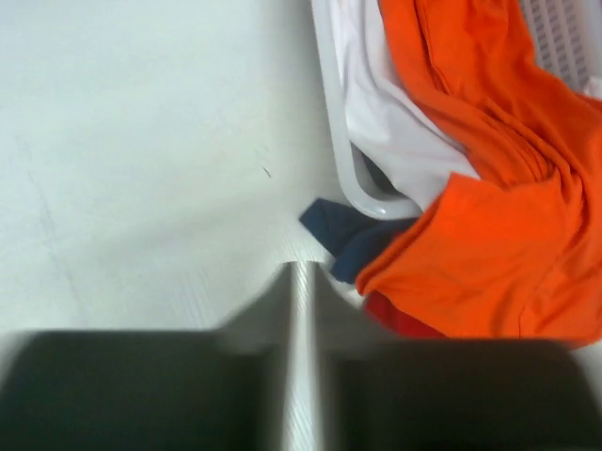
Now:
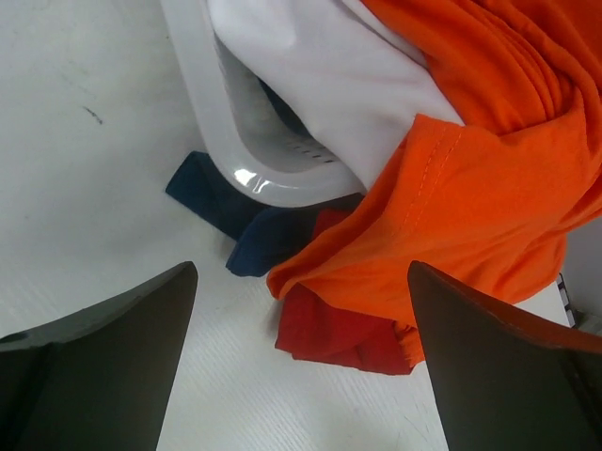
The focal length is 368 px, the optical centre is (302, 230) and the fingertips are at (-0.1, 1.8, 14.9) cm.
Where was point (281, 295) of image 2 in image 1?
[366, 290]
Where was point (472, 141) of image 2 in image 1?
[483, 188]
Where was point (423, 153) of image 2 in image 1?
[455, 193]
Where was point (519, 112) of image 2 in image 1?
[517, 177]
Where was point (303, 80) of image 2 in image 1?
[392, 157]
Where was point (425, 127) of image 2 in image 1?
[455, 179]
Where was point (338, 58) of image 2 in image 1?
[413, 147]
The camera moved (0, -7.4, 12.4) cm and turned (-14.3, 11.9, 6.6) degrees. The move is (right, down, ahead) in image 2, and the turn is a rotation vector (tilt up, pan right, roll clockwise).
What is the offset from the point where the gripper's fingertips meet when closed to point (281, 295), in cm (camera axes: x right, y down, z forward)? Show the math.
In image 1: (366, 290)
Lens distortion: small
Without the rotation = (366, 290) rotated by (14.3, -11.9, -6.6) degrees = (290, 194)
Shift in y = 194 - 295 = -101 px
Pixels from centre = 194 - 230 = -36 px
Depth = (focal length × move down - pixels from centre × move ahead) / shift = (368 × (-7.4) - (-36) × 12.4) / (-101) = (-2723.2 - (-446.4)) / (-101) = -2276.8 / (-101) = 22.5 cm
Right of the camera = (x - centre x) × depth / focal length = (281 - 302) × 22.5 / 368 = -1.3 cm
Down from the camera = (y - centre y) × depth / focal length = (295 - 230) × 22.5 / 368 = 4.0 cm
Offset = (right, down, depth) - fingertips = (-1.3, 4.0, 22.5) - (-0.1, 1.8, 14.9) = (-1.2, 2.2, 7.6) cm
Is that point where the fingertips would close? no
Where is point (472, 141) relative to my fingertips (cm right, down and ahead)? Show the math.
In image 1: (483, 188)
Lens distortion: small
Without the rotation = (483, 188) rotated by (14.3, -11.9, -6.6) degrees = (393, 81)
Shift in x = 393 - 472 = -79 px
Pixels from centre = 393 - 302 = 91 px
Depth = (focal length × move right - pixels from centre × move ahead) / shift = (368 × 0 - 91 × 12.4) / (-79) = (0 - 1128.4) / (-79) = -1128.4 / (-79) = 14.3 cm
Right of the camera = (x - centre x) × depth / focal length = (472 - 302) × 14.3 / 368 = 6.6 cm
Down from the camera = (y - centre y) × depth / focal length = (141 - 230) × 14.3 / 368 = -3.5 cm
Offset = (right, down, depth) - fingertips = (6.6, -3.5, 14.3) - (-0.1, 1.8, 14.9) = (6.7, -5.3, -0.6) cm
Is that point where the fingertips would close? no
